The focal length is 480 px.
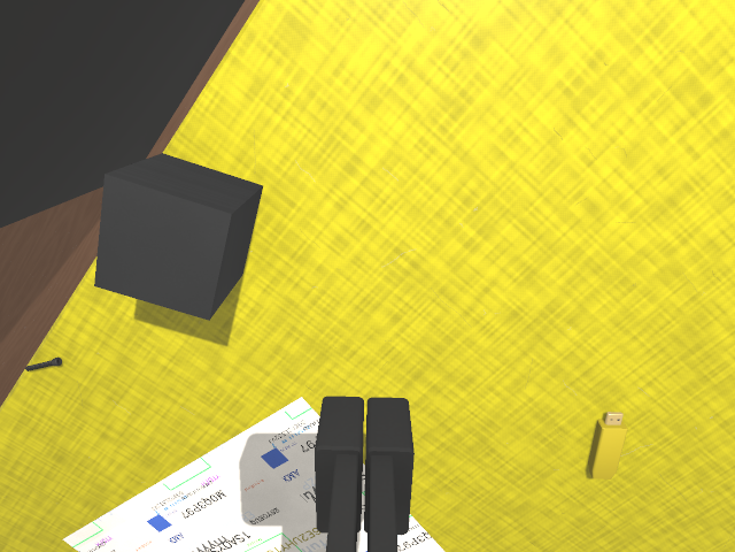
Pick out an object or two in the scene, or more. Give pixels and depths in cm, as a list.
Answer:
- cube (175, 234): 18.1 cm
- bolt (44, 365): 26.2 cm
- plug (606, 446): 25.9 cm

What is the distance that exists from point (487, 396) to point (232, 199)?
0.551 feet

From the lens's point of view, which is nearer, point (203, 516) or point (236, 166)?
point (236, 166)

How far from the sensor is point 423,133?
207mm

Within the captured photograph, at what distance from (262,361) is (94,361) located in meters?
0.09

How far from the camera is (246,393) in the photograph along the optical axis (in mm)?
267

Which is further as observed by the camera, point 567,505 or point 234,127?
point 567,505

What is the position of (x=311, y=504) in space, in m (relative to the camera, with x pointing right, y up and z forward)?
(-0.035, -0.142, 0.298)

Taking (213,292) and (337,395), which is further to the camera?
(337,395)

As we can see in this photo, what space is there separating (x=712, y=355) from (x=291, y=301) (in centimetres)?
21.7

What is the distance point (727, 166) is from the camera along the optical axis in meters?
0.21

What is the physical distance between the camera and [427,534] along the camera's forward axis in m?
0.30

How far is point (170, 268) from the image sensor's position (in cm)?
18.6

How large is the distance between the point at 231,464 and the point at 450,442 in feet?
0.43

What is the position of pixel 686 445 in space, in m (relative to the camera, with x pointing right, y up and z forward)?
(0.178, -0.095, 0.266)

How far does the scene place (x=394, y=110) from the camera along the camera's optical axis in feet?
0.67

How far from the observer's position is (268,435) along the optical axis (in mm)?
278

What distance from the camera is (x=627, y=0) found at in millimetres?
184
